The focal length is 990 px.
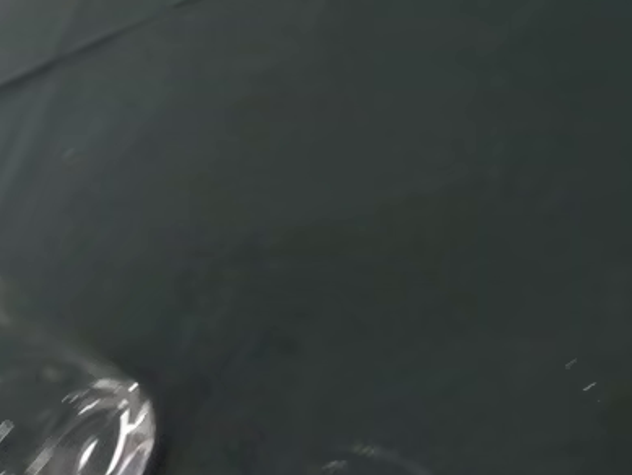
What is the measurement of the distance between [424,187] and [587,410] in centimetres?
10.8

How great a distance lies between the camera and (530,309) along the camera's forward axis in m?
0.28

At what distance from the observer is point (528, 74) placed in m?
0.34

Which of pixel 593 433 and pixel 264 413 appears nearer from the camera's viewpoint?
pixel 593 433

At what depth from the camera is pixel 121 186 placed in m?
0.46

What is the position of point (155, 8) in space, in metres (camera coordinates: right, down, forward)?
(-0.092, -0.131, 0.561)

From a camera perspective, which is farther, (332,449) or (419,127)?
(419,127)

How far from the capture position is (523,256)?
11.66 inches

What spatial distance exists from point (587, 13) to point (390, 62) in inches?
3.16

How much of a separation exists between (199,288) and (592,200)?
15.1 centimetres

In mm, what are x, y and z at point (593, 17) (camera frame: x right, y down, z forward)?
(95, -76, 345)

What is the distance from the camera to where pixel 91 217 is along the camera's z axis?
0.45 metres

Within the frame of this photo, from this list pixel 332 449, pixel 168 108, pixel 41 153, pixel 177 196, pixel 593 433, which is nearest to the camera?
pixel 593 433

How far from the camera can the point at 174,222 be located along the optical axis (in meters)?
0.41

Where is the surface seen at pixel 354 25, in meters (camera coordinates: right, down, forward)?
(0.017, -0.092, 0.429)

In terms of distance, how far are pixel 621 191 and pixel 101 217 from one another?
24.4 centimetres

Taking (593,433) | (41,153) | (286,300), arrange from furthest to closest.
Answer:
1. (41,153)
2. (286,300)
3. (593,433)

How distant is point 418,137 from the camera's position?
1.170 ft

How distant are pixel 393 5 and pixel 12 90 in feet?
0.95

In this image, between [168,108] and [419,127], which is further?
[168,108]

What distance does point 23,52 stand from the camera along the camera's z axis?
638 millimetres

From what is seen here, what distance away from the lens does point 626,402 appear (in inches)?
9.83

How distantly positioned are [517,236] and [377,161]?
0.07 meters
